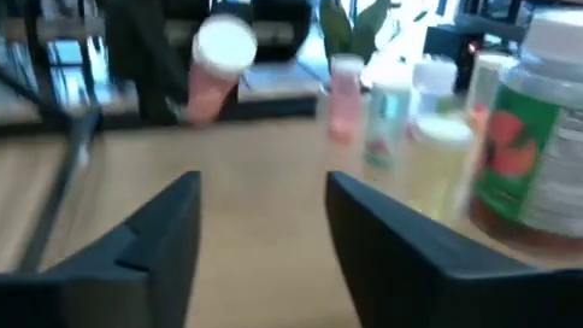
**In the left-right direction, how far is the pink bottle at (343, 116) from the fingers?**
That's 7.7 centimetres right.

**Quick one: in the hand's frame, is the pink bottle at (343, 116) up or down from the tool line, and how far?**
You'd move 4.8 centimetres down.

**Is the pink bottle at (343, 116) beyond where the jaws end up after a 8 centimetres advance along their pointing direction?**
yes

